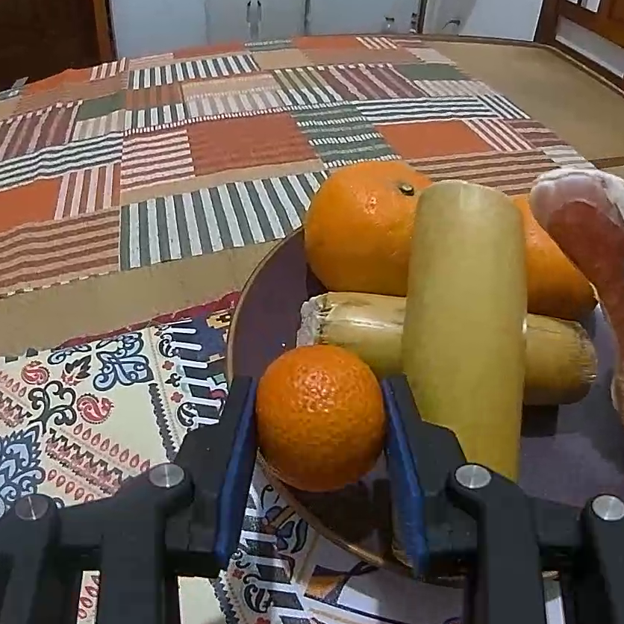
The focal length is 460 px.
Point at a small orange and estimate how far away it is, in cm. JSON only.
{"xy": [320, 417], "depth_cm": 9.9}
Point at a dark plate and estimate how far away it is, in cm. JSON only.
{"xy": [260, 307], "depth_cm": 18.9}
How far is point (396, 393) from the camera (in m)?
0.110
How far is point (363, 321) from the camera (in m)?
0.156
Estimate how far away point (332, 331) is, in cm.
15.5
